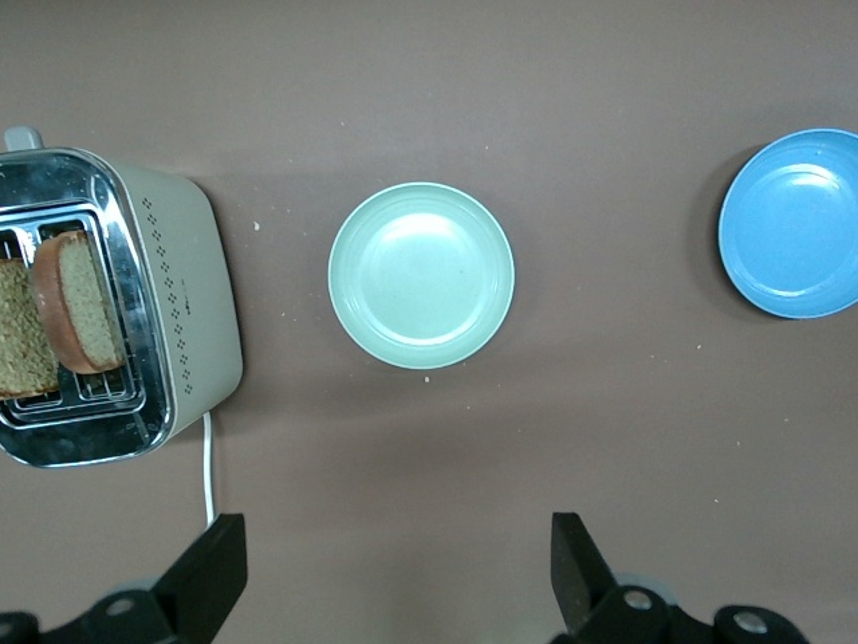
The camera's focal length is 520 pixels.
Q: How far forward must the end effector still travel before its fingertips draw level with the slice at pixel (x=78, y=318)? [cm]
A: 20.5 centimeters
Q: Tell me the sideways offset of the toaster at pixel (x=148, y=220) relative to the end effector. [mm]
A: left by 221 millimeters
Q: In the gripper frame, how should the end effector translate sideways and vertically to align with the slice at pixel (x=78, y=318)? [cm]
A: left by 24.1 centimeters / up by 5.1 centimeters
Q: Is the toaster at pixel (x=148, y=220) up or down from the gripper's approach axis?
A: up
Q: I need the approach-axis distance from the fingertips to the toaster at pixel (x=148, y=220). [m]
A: 0.266 meters
